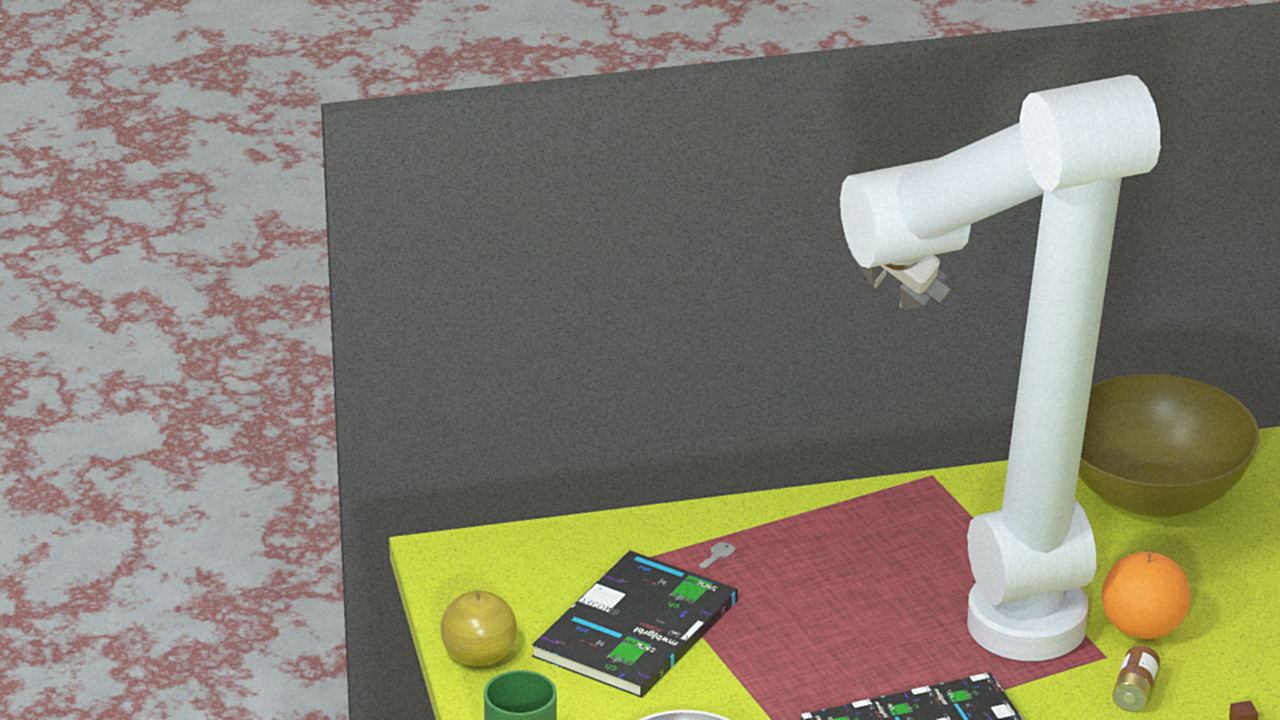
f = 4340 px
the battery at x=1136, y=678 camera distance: 13 feet
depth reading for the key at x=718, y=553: 14 feet
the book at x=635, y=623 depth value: 13 feet
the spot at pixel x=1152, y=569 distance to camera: 13 feet
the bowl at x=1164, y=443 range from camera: 14 feet
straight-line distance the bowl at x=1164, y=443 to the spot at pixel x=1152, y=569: 1 foot
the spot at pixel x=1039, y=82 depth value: 15 feet
